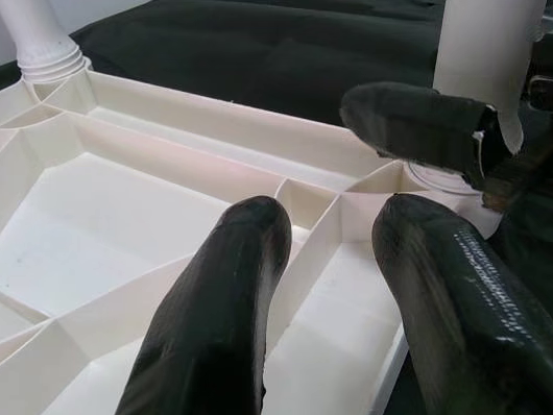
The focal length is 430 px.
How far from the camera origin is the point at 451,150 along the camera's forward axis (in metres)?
0.130

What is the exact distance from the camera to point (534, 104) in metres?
0.151

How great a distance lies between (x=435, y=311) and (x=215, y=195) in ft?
0.642

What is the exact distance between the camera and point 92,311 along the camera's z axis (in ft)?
0.570

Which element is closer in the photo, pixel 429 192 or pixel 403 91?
pixel 403 91

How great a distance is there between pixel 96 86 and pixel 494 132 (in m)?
0.295

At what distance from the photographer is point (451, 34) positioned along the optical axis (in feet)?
0.549

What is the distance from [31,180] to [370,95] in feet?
0.760

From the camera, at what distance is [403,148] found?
0.482 ft

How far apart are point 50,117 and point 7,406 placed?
210mm

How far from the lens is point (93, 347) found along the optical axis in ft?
0.598

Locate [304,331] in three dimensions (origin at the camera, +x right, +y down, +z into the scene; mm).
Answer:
(12, 53, 183)

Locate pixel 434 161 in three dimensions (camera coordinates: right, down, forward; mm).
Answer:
(52, -15, 138)

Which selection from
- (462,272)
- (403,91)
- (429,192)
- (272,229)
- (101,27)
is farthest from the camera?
(101,27)

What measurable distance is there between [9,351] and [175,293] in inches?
5.28

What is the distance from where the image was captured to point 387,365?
0.148m

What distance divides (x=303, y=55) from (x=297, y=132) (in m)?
0.174

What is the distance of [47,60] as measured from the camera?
1.020ft

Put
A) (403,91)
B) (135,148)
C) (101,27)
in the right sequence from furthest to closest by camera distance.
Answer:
(101,27), (135,148), (403,91)

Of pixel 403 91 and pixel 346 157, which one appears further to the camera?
pixel 346 157

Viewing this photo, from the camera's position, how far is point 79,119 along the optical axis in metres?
0.292

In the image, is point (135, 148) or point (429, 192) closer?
point (429, 192)

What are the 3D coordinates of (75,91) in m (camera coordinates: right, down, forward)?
(-0.150, -0.087, 0.319)
